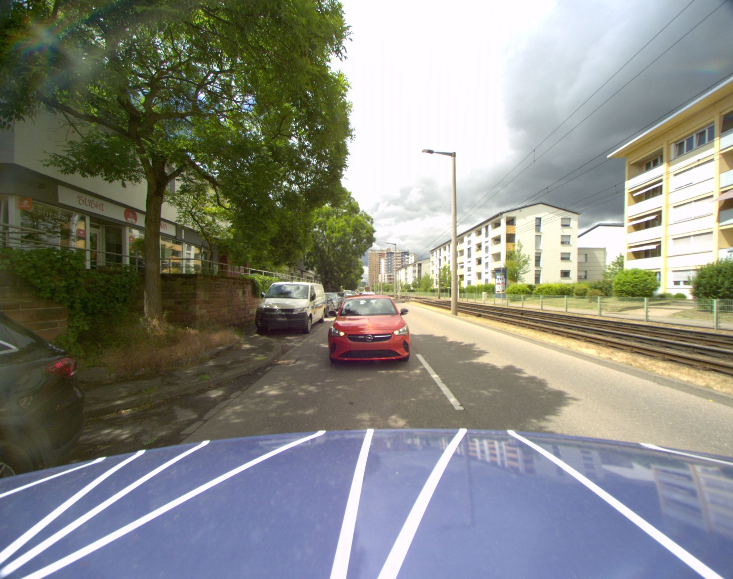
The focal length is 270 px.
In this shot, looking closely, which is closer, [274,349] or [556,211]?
[274,349]

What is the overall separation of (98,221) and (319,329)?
8368 millimetres

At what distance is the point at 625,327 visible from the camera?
1164cm

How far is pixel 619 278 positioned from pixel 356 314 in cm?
2443

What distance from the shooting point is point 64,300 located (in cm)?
439

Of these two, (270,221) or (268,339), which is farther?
(268,339)

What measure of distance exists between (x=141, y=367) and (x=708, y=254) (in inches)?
1281

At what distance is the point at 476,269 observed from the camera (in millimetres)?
52797

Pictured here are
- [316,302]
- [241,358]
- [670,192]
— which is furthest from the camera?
[670,192]

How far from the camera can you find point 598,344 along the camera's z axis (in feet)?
26.4

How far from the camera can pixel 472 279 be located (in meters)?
54.4

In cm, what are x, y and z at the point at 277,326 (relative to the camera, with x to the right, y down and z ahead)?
(-300, 127, 928)

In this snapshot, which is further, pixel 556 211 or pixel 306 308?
pixel 556 211

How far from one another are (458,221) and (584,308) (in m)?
11.8

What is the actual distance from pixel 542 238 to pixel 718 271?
32.3 m

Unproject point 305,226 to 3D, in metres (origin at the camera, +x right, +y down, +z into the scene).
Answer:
(-1.75, -1.80, 7.92)

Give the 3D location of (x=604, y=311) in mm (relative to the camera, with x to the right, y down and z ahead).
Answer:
(15371, 1384, 17427)

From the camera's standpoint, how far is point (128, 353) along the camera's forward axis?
5209 millimetres

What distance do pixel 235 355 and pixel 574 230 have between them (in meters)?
51.7

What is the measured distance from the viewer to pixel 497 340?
26.2 ft

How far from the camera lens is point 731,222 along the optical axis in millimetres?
18041

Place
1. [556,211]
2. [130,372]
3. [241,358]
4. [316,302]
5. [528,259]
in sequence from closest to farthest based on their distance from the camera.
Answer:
[130,372]
[241,358]
[316,302]
[528,259]
[556,211]

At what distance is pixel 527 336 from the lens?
8.46 m
